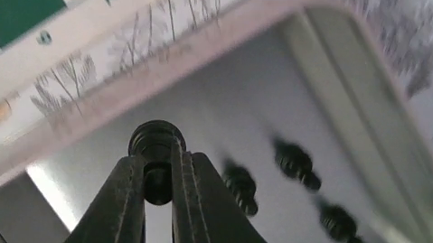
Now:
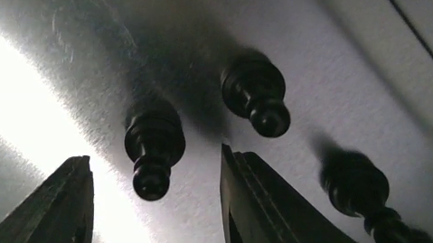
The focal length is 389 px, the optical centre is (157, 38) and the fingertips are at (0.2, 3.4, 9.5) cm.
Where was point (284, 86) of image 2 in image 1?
[312, 163]
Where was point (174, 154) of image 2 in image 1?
[251, 191]
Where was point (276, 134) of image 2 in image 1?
[314, 188]
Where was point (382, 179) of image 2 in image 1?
[355, 221]
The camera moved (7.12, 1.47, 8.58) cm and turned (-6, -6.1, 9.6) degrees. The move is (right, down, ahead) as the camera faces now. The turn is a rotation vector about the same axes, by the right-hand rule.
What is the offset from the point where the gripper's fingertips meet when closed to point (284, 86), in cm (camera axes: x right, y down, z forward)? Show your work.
In image 1: (312, 163)
Lens distortion: small
Without the rotation = (312, 163) rotated by (6, 6.1, -9.6) degrees = (374, 93)
Shift in x = 374 − 284 = 90 px
Pixels from centre = 374 − 157 = 217 px
Depth = (focal length × move right − pixels from centre × move ahead) / shift = (389 × 7.12 − 217 × 8.58) / 90 = (2769.68 − 1861.86) / 90 = 907.82 / 90 = 10.1 cm
Right of the camera = (x − centre x) × depth / focal length = (284 − 157) × 10.1 / 389 = 3.3 cm
Down from the camera = (y − centre y) × depth / focal length = (86 − 38) × 10.1 / 389 = 1.2 cm
From the fingertips = (right, down, depth) − fingertips = (3.3, 1.2, 10.1) − (0.2, 3.4, 9.5) = (3.1, -2.2, 0.6) cm
Between the fingers? no
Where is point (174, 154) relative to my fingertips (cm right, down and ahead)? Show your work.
In image 1: (251, 191)
Lens distortion: small
Without the rotation = (251, 191) rotated by (6, 6.1, -9.6) degrees = (313, 129)
Shift in x = 313 − 174 = 139 px
Pixels from centre = 313 − 157 = 156 px
Depth = (focal length × move right − pixels from centre × move ahead) / shift = (389 × 7.12 − 156 × 8.58) / 139 = (2769.68 − 1338.48) / 139 = 1431.2 / 139 = 10.3 cm
Right of the camera = (x − centre x) × depth / focal length = (174 − 157) × 10.3 / 389 = 0.5 cm
Down from the camera = (y − centre y) × depth / focal length = (154 − 38) × 10.3 / 389 = 3.1 cm
From the fingertips = (right, down, depth) − fingertips = (0.5, 3.1, 10.3) − (0.2, 3.4, 9.5) = (0.3, -0.3, 0.8) cm
Between the fingers? maybe
